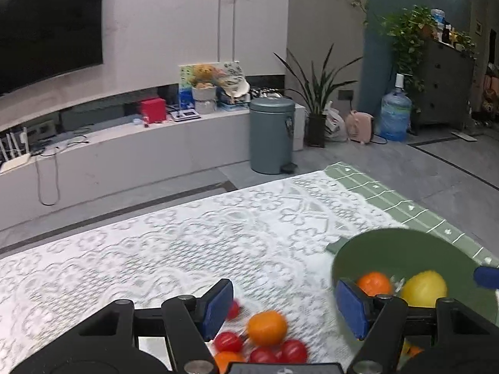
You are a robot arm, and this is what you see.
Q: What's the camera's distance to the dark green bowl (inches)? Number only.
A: 14.1
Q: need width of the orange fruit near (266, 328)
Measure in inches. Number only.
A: 1.7
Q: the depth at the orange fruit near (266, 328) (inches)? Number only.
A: 11.0
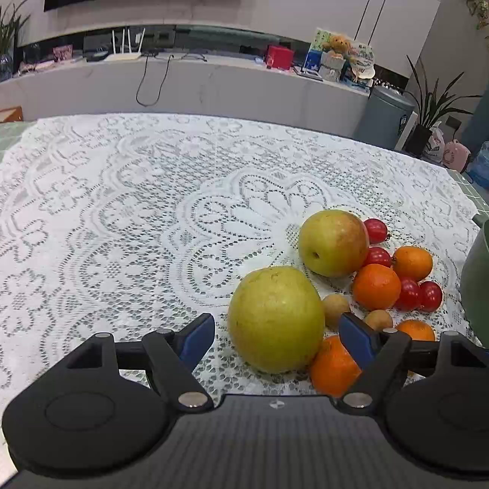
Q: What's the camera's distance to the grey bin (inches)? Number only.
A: 50.2
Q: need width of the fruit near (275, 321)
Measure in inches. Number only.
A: 2.4
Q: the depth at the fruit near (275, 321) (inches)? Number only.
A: 6.3
